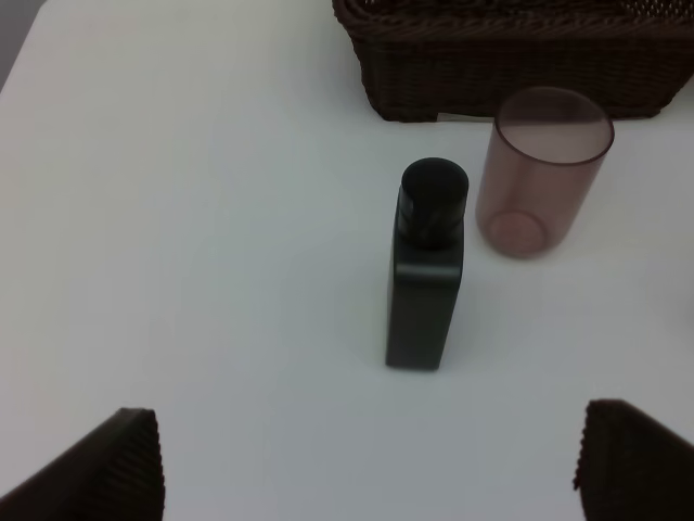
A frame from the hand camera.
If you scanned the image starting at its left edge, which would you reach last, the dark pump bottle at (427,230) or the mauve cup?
the mauve cup
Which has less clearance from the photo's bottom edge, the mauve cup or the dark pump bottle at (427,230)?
the dark pump bottle
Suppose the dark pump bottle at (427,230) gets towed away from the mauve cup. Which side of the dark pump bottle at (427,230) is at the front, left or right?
left
